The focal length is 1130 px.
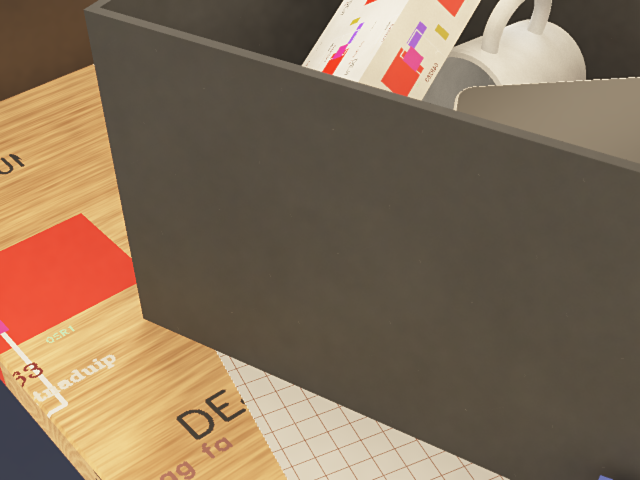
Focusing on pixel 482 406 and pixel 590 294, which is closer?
pixel 590 294

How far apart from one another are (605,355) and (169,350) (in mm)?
291

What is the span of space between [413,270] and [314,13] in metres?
0.28

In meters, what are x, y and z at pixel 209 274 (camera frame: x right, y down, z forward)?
(-0.065, 0.020, 0.662)

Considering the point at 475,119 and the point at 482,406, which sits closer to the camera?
the point at 475,119

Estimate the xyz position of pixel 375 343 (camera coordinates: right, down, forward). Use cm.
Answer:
(3.0, 5.6, 61.4)

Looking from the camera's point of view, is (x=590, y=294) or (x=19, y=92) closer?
(x=590, y=294)

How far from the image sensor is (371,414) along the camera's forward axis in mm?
652

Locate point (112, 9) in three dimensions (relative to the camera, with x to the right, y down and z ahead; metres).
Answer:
(-0.110, -0.123, 0.602)

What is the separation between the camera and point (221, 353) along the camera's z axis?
70.2cm

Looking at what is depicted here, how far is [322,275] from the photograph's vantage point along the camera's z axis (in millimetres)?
606

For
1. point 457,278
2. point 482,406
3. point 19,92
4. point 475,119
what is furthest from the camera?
point 19,92

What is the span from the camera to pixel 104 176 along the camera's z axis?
85.7 centimetres

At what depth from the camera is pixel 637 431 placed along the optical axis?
1.779 feet

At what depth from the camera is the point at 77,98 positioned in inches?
37.26

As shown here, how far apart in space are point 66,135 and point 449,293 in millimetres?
448

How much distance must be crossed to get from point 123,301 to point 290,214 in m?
0.20

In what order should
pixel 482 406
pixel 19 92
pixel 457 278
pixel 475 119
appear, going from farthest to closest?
pixel 19 92 → pixel 482 406 → pixel 457 278 → pixel 475 119

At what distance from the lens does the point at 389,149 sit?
528 mm

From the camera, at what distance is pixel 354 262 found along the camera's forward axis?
0.59 meters

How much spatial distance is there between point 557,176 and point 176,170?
23.0cm

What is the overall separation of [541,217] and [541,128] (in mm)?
95

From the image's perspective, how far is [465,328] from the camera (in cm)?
56.8
